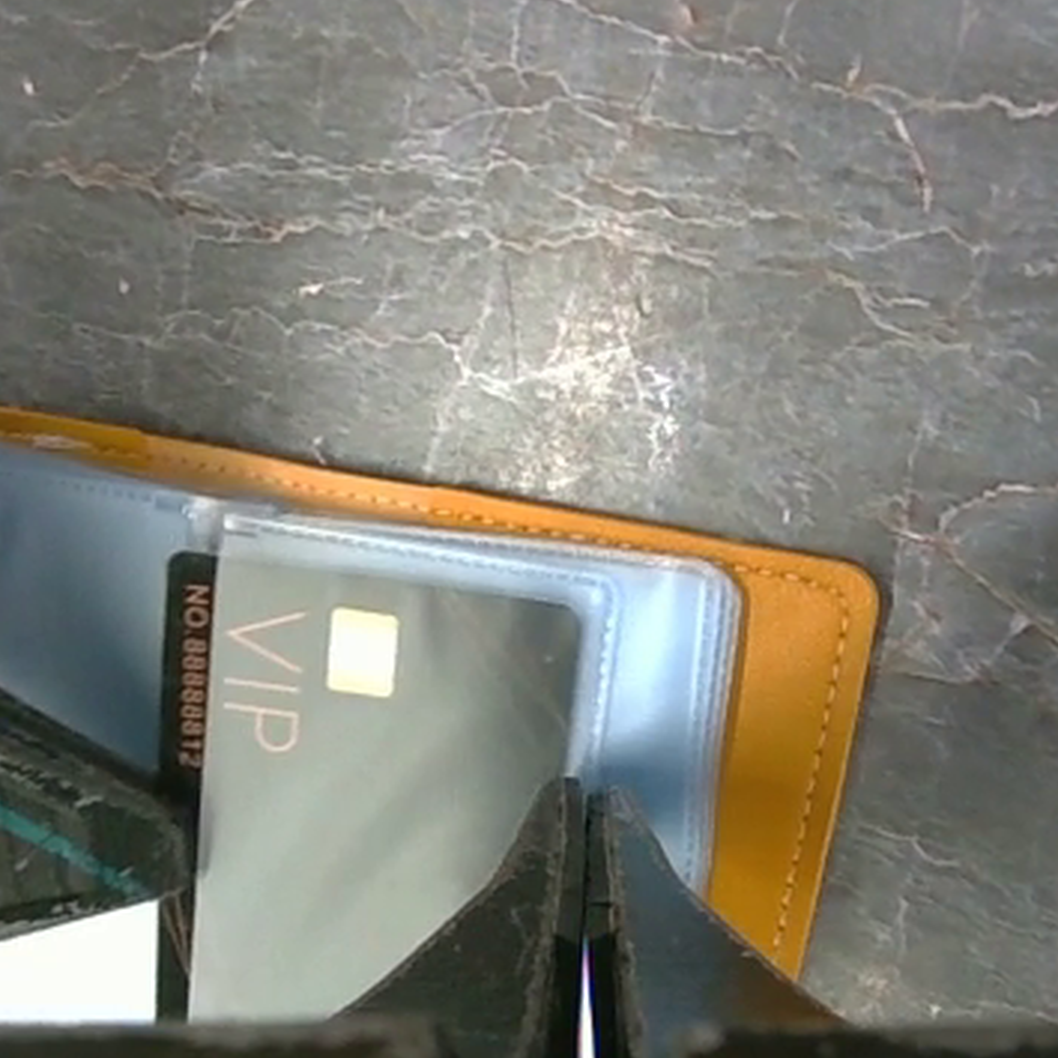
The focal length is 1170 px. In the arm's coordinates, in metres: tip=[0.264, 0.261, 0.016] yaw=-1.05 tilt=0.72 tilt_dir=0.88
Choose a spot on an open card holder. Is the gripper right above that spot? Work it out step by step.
Open card holder: pixel (799, 697)
Spot straight below the gripper: (604, 791)
Gap right in the image ≈ 0.025 m
Gap up in the image ≈ 0.014 m
Image right, in the arm's axes = (cos(yaw), sin(yaw)) = (cos(-1.05), sin(-1.05)) = (0.498, -0.867)
Image up, in the arm's axes = (-sin(yaw), cos(yaw)) = (0.867, 0.498)
Move = gap right × image right + gap up × image up = 0.025 × (0.498, -0.867) + 0.014 × (0.867, 0.498) = (0.025, -0.015) m
Goal = tip + move = (0.264, 0.261) + (0.025, -0.015) = (0.289, 0.246) m
Length of the move = √(0.025² + (-0.015)²) = 0.029 m
Lined up (within 0.02 m)? 0.029 ≥ 0.02, so no
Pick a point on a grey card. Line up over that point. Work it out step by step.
Grey card: pixel (384, 775)
Spot straight below the gripper: (604, 791)
Gap right in the image ≈ -0.029 m
Gap up in the image ≈ 0.003 m
Image right, in the arm's axes = (cos(yaw), sin(yaw)) = (cos(-1.05), sin(-1.05)) = (0.498, -0.867)
Image up, in the arm's axes = (-sin(yaw), cos(yaw)) = (0.867, 0.498)
Move = gap right × image right + gap up × image up = -0.029 × (0.498, -0.867) + 0.003 × (0.867, 0.498) = (-0.012, 0.027) m
Goal = tip + move = (0.264, 0.261) + (-0.012, 0.027) = (0.252, 0.288) m
Length of the move = √((-0.012)² + 0.027²) = 0.030 m
Lined up before the move (within 0.02 m)? 0.030 ≥ 0.02, so no
